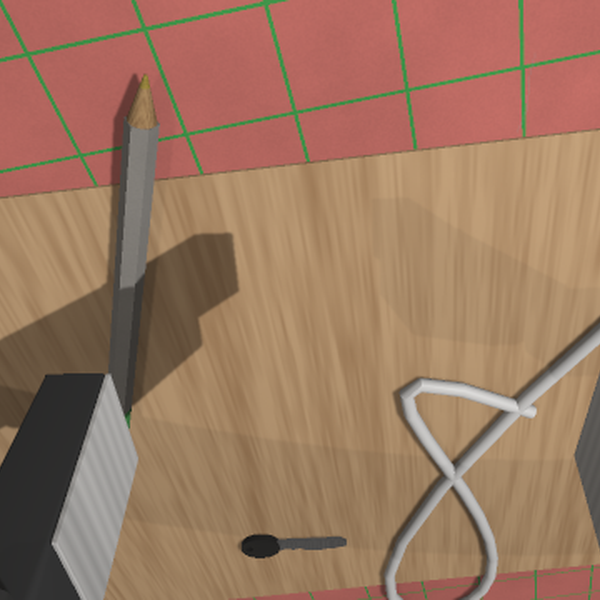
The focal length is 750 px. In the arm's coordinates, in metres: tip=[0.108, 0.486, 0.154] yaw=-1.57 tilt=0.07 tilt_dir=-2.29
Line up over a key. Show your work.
Key: pixel (274, 544)
Going straight down, the gripper lands at: (328, 81)
Offset right in the image ≈ -0.033 m
Offset up in the image ≈ -0.235 m
Image right, in the arm's axes = (cos(yaw), sin(yaw)) = (cos(-1.57), sin(-1.57)) = (0.001, -1.000)
Image up, in the arm's axes = (-sin(yaw), cos(yaw)) = (1.000, 0.001)
Move = offset right × image right + offset up × image up = -0.033 × (0.001, -1.000) + (-0.235) × (1.000, 0.001) = (-0.235, 0.033) m
Goal = tip + move = (0.108, 0.486) + (-0.235, 0.033) = (-0.127, 0.519) m
Length of the move = √((-0.235)² + 0.033²) = 0.237 m
Lined up to begin with (within 0.02 m)? 0.237 ≥ 0.02, so no
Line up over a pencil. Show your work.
Pencil: pixel (132, 239)
Going straight down, the gripper lands at: (328, 81)
Offset right in the image ≈ -0.057 m
Offset up in the image ≈ -0.042 m
Image right, in the arm's axes = (cos(yaw), sin(yaw)) = (cos(-1.57), sin(-1.57)) = (0.001, -1.000)
Image up, in the arm's axes = (-sin(yaw), cos(yaw)) = (1.000, 0.001)
Move = offset right × image right + offset up × image up = -0.057 × (0.001, -1.000) + (-0.042) × (1.000, 0.001) = (-0.042, 0.057) m
Goal = tip + move = (0.108, 0.486) + (-0.042, 0.057) = (0.066, 0.543) m
Length of the move = √((-0.042)² + 0.057²) = 0.071 m
Lined up to begin with (within 0.02 m)? 0.071 ≥ 0.02, so no
